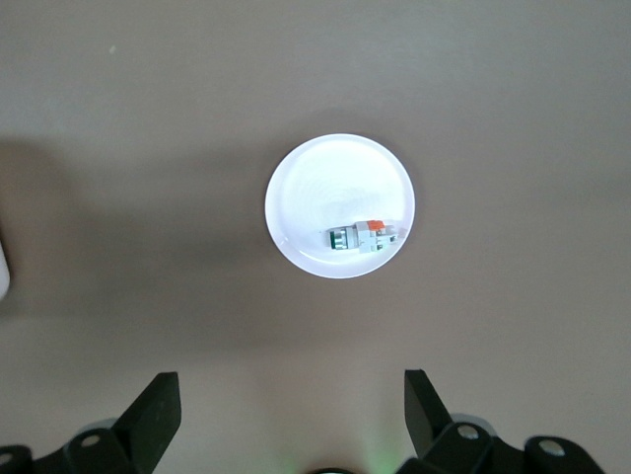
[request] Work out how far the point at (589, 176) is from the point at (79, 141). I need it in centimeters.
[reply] about 63.2 cm
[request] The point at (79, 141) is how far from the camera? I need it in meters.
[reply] about 0.467 m
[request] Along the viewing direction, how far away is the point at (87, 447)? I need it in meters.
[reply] about 0.100 m
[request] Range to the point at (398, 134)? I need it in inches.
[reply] about 18.0 in
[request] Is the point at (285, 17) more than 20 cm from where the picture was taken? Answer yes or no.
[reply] yes
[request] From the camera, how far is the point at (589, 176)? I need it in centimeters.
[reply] about 46.8 cm
